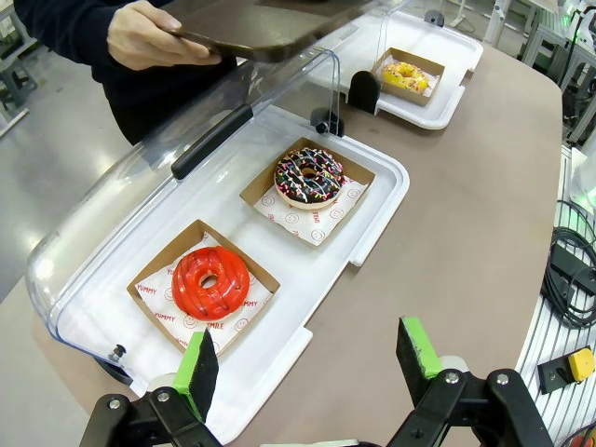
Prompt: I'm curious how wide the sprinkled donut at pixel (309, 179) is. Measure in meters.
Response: Approximately 0.091 m.

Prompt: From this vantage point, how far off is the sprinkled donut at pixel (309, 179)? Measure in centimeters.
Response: Approximately 44.6 cm.

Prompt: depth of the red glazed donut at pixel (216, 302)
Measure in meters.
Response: Approximately 0.359 m.

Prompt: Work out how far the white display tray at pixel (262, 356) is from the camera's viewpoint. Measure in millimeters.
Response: Approximately 360 mm.

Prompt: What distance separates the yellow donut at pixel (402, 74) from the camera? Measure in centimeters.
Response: Approximately 59.5 cm.

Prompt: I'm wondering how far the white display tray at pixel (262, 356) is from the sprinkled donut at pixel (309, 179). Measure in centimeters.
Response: Approximately 23.3 cm.

